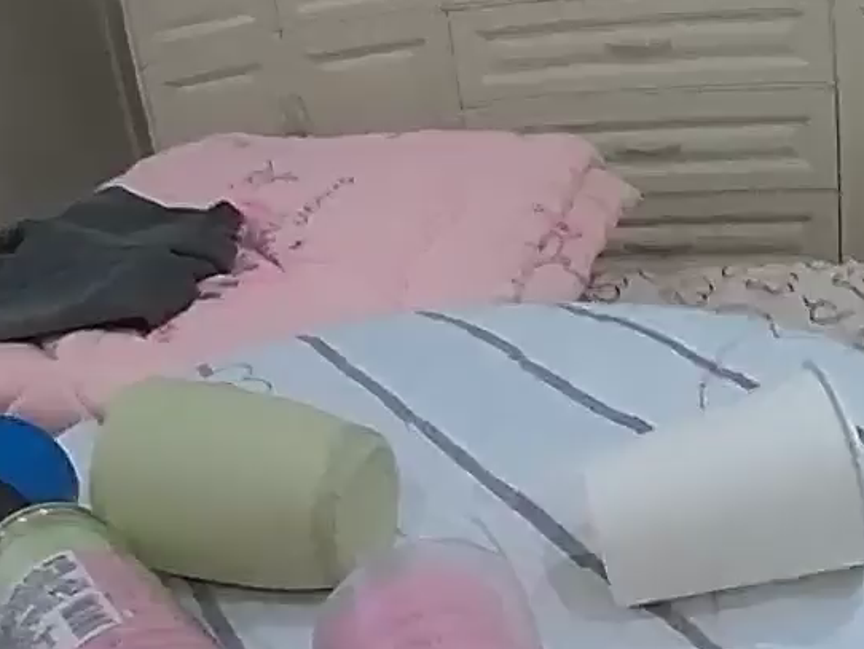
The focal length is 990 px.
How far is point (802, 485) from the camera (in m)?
0.291
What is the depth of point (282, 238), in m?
1.210
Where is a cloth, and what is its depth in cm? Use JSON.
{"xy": [120, 260], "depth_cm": 104.3}
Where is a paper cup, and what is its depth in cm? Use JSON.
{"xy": [732, 496], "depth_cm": 29.7}
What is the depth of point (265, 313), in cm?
102.6
